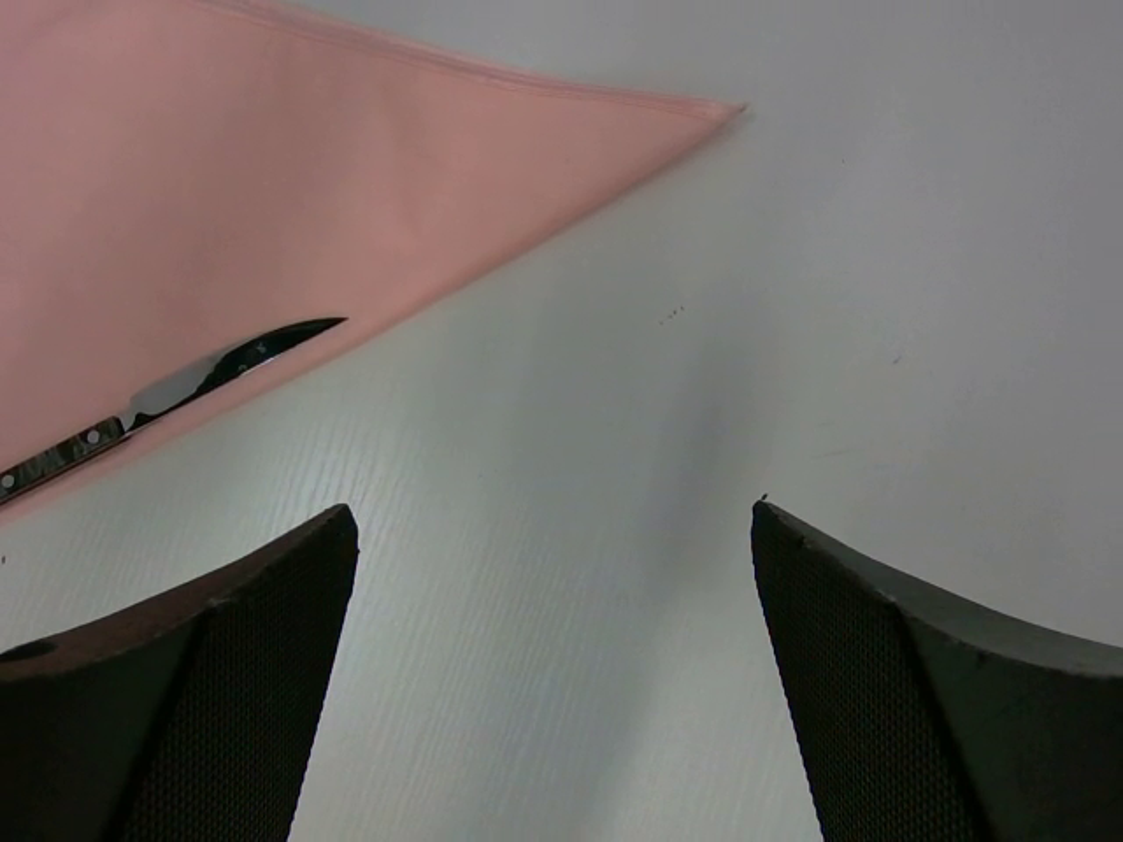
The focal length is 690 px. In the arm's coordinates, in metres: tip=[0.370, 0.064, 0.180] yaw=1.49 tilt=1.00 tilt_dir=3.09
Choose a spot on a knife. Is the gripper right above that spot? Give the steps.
Knife: pixel (178, 390)
Spot straight below the gripper: (569, 518)
Error right in the picture ≈ -0.190 m
Error up in the picture ≈ 0.062 m
Picture right, in the arm's axes = (cos(yaw), sin(yaw)) = (cos(1.49), sin(1.49)) = (0.081, 0.997)
Picture up, in the arm's axes = (-sin(yaw), cos(yaw)) = (-0.997, 0.081)
Move = error right × picture right + error up × picture up = -0.190 × (0.081, 0.997) + 0.062 × (-0.997, 0.081) = (-0.077, -0.184) m
New position = tip + move = (0.370, 0.064) + (-0.077, -0.184) = (0.293, -0.120) m
Length of the move = √((-0.077)² + (-0.184)²) = 0.199 m
Lined up (within 0.02 m)? 0.199 ≥ 0.02, so no
